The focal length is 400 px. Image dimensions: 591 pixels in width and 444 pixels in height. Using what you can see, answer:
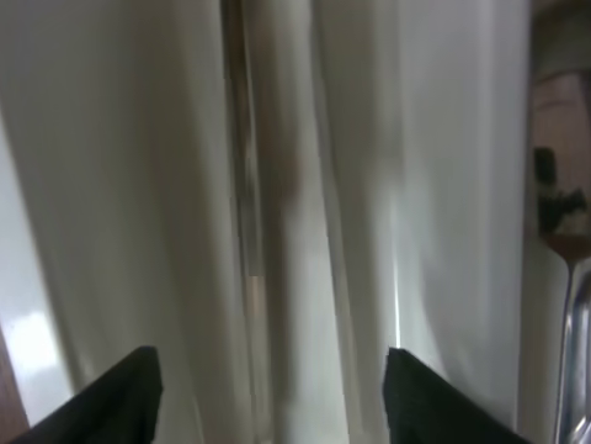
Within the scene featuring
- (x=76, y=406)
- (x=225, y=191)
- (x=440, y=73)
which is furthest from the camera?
(x=225, y=191)

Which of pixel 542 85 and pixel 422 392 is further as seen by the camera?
pixel 542 85

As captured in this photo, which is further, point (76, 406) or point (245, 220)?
point (245, 220)

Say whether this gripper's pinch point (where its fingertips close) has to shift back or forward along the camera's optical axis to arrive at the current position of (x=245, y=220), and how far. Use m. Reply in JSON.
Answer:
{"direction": "forward", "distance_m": 0.036}

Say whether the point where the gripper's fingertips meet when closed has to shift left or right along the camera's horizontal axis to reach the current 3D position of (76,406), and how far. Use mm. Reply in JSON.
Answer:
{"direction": "left", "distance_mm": 29}

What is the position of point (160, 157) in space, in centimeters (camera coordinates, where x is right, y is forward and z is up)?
(-4.4, 12.7, 2.1)

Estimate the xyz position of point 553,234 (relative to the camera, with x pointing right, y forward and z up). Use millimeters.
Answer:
(73, 118, -4)

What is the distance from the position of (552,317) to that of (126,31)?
15.4 cm

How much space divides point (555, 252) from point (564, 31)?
0.059 metres

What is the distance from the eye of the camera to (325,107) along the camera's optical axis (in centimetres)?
11.9

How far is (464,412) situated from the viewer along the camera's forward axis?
65mm

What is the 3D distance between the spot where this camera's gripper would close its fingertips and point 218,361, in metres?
0.056

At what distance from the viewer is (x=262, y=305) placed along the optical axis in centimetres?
13.7

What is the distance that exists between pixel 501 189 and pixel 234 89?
81 mm

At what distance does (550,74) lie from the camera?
10.9 centimetres

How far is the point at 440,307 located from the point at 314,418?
0.063 meters

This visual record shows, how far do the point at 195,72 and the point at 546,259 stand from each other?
11.8cm

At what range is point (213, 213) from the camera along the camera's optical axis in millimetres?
131

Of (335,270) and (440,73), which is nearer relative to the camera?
(440,73)

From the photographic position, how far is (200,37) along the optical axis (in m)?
0.118

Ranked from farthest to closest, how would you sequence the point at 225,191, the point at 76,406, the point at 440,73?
the point at 225,191 > the point at 440,73 > the point at 76,406

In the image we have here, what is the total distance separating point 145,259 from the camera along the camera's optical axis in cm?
13.0

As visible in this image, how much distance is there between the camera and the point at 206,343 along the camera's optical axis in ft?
0.467

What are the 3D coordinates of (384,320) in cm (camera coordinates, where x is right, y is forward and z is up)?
(2.9, 13.3, -3.2)

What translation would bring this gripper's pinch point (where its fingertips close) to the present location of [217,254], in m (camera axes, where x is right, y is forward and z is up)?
(-0.020, 0.040, 0.023)

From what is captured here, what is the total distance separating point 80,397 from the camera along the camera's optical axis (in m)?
0.066
